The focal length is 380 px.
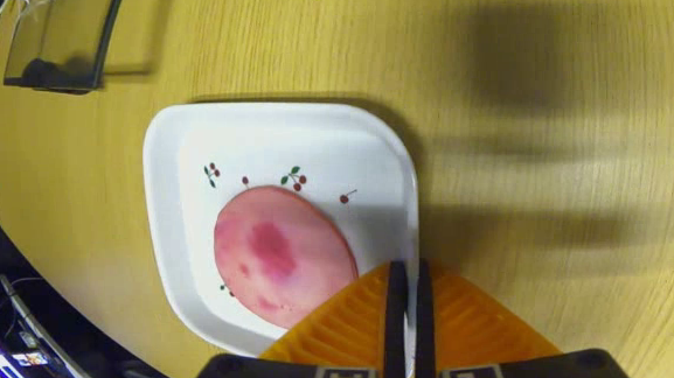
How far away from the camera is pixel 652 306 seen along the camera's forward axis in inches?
4.60

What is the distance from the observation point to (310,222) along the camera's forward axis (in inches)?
6.54

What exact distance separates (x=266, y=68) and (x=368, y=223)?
0.311 feet

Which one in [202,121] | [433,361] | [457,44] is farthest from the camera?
[202,121]

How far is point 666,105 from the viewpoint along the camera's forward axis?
0.099m

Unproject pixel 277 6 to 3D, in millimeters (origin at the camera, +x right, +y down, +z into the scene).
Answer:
(-33, -98, 161)

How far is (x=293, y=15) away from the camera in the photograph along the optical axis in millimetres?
158

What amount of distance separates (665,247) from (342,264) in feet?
0.457

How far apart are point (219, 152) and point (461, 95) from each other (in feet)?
0.400

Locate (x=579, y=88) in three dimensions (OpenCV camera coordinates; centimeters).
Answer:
(8.9, -3.9, 11.3)

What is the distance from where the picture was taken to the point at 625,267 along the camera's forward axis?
12.0 cm

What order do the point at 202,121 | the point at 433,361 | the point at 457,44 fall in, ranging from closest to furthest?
the point at 433,361, the point at 457,44, the point at 202,121

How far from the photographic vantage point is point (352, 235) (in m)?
0.162

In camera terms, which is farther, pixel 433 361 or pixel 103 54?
pixel 103 54

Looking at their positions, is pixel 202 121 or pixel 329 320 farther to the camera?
pixel 202 121

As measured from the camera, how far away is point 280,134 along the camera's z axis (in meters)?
0.166

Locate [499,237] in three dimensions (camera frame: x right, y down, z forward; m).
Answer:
(0.063, 0.025, 0.141)

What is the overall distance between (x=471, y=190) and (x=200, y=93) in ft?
0.499

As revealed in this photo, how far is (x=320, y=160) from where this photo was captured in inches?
6.30

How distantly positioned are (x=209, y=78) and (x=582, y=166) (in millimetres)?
186

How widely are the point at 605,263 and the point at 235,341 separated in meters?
0.199

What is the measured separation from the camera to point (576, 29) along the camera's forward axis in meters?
0.108

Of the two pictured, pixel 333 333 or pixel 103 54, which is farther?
pixel 103 54
